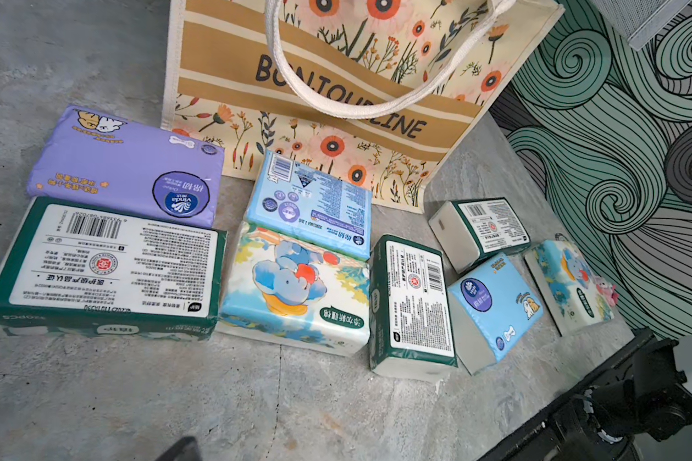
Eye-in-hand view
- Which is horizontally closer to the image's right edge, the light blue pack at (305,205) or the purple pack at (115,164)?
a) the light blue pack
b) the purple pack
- a
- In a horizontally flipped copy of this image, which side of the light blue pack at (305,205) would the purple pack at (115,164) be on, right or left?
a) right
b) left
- a
